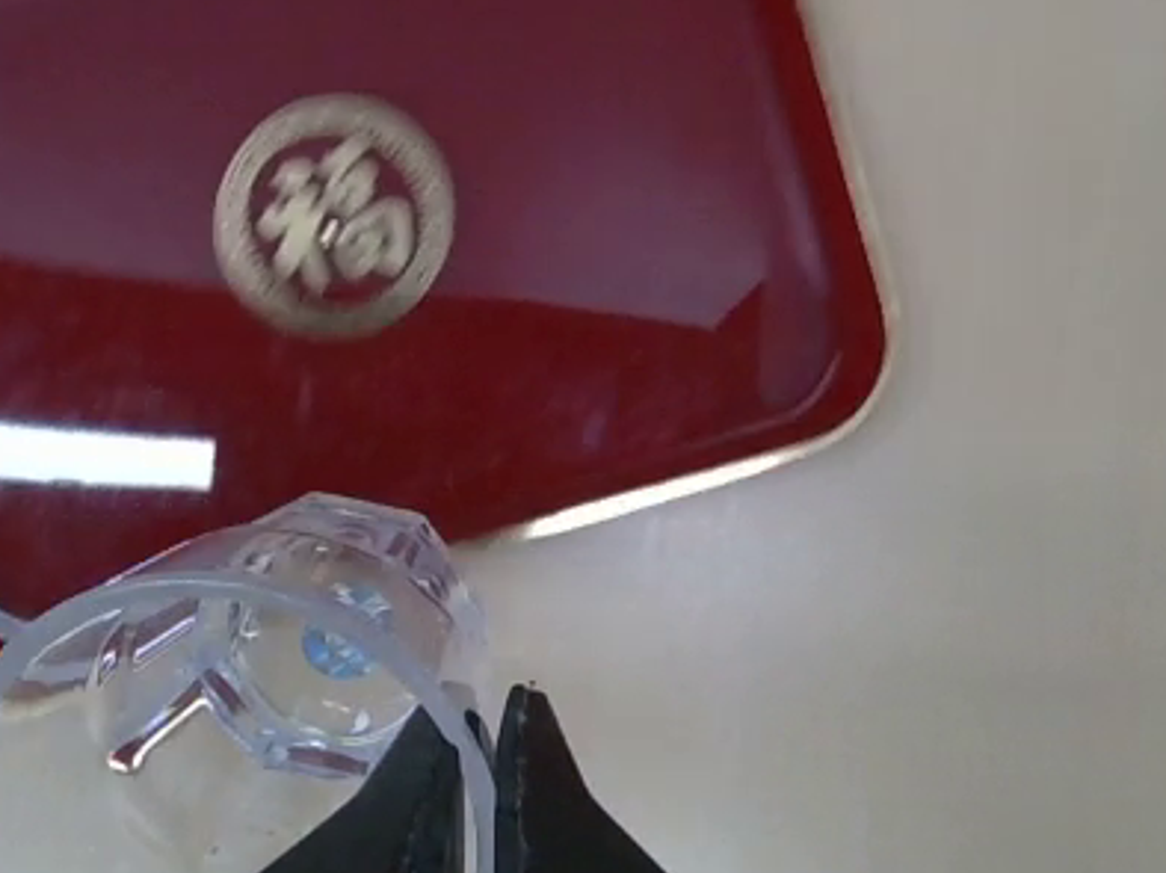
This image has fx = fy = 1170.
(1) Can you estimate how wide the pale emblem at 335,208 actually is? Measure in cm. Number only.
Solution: 5.6
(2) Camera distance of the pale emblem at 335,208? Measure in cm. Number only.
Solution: 27.6
